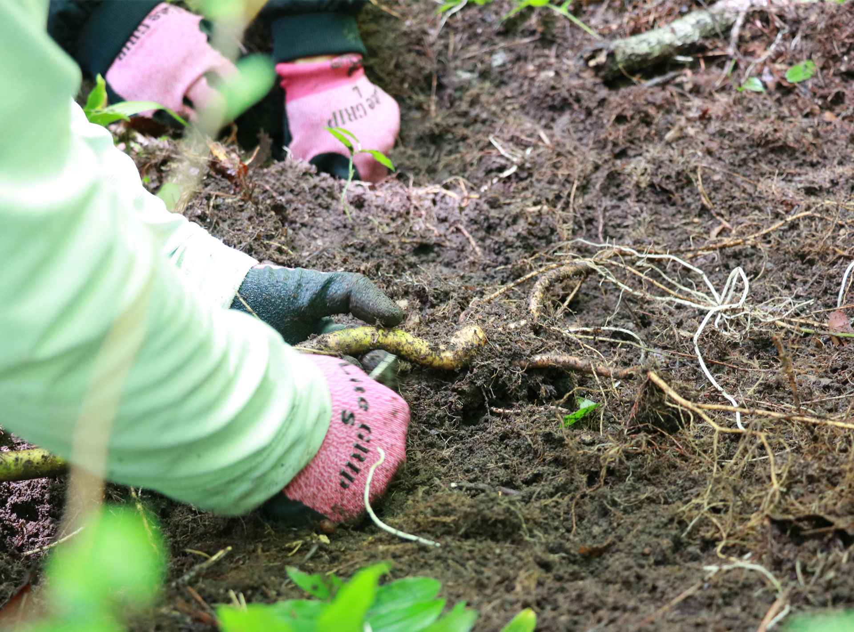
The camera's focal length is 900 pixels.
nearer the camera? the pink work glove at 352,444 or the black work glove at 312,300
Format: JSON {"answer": "pink work glove"}
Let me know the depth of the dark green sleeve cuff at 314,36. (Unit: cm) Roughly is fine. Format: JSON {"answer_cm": 96}
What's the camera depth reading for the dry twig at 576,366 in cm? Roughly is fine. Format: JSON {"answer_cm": 67}
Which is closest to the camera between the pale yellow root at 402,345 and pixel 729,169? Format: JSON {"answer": "pale yellow root at 402,345"}
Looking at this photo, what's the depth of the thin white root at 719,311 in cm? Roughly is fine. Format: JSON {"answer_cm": 71}
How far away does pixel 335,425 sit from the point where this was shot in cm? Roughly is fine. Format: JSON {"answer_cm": 58}
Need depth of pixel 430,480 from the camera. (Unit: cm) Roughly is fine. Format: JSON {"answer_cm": 61}
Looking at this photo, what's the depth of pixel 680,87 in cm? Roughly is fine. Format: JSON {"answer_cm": 96}
